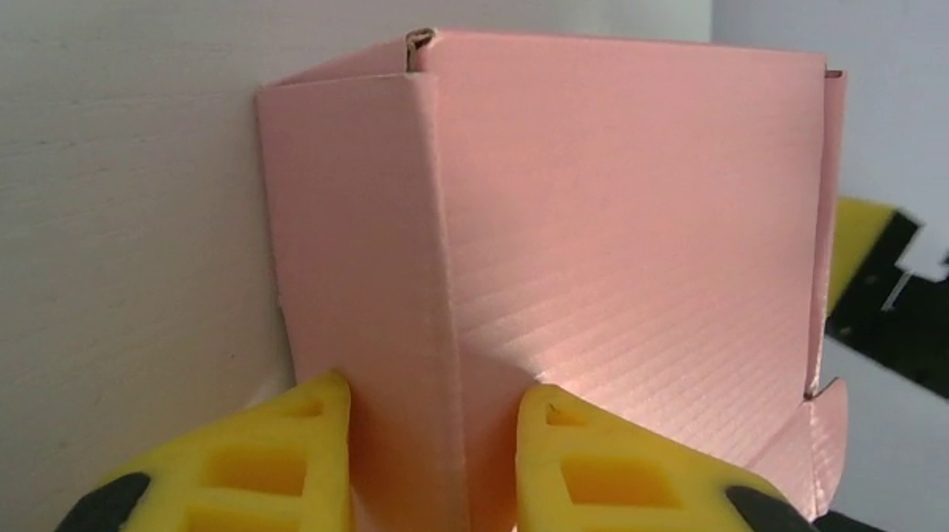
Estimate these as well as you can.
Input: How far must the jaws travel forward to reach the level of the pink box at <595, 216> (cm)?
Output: About 1.7 cm, forward only.
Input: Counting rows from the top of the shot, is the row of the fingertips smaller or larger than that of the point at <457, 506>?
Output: The row number is smaller for the fingertips.
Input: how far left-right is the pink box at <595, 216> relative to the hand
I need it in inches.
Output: It comes to 0.9 in right.
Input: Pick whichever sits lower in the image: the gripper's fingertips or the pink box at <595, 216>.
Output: The gripper's fingertips are lower in the image.
